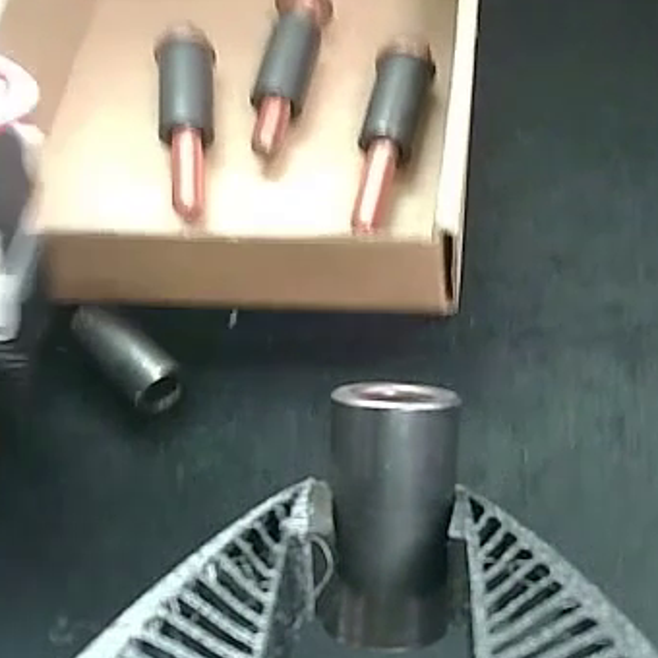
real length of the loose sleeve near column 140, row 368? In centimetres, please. ~4.0 centimetres
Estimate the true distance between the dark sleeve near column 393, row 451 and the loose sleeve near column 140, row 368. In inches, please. ~5.9 inches
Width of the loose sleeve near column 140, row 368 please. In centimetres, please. ~1.7 centimetres
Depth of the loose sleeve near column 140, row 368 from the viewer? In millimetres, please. ~249 millimetres
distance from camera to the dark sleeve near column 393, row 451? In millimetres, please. ~120 millimetres
